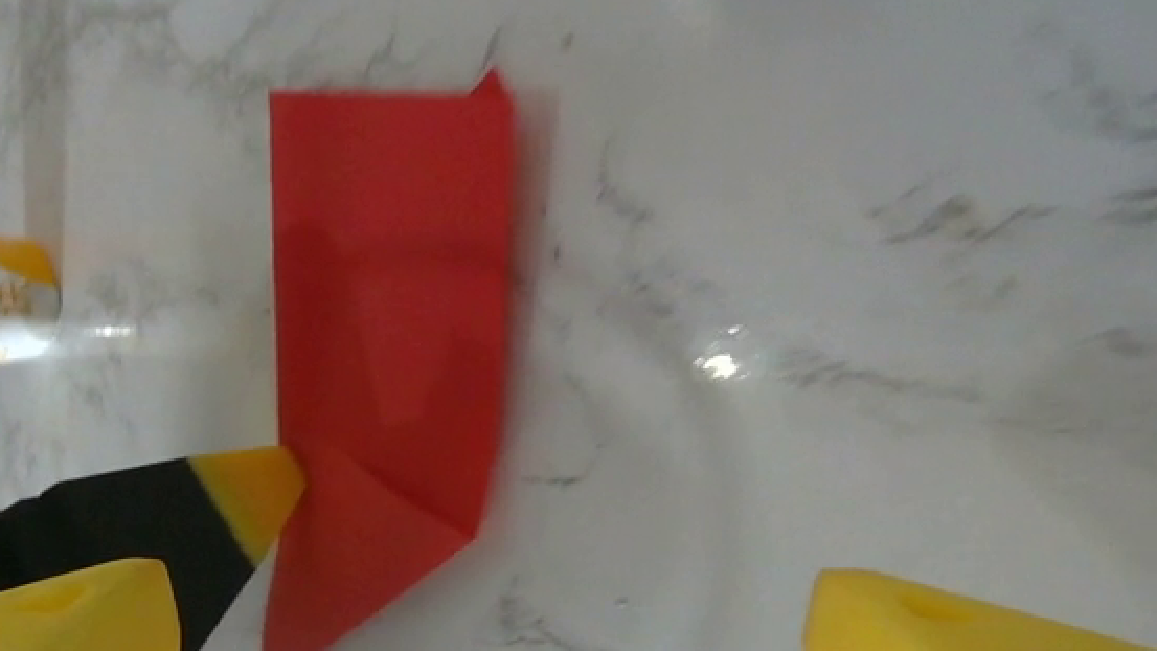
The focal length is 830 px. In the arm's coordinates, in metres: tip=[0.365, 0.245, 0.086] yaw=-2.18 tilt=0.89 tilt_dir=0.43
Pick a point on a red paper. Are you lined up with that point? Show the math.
Red paper: pixel (392, 183)
Going straight down, the gripper lands at: (795, 491)
Gap right in the image ≈ -0.108 m
Gap up in the image ≈ 0.061 m
Image right, in the arm's axes = (cos(yaw), sin(yaw)) = (cos(-2.18), sin(-2.18)) = (-0.572, -0.820)
Image up, in the arm's axes = (-sin(yaw), cos(yaw)) = (0.820, -0.572)
Move = gap right * image right + gap up * image up = -0.108 * (-0.572, -0.820) + 0.061 * (0.820, -0.572) = (0.112, 0.054) m
Target = tip + move = (0.365, 0.245) + (0.112, 0.054) = (0.477, 0.299) m
Length of the move = sqrt(0.112^2 + 0.054^2) = 0.124 m
Lined up (within 0.02 m)? 0.124 >= 0.02, so no
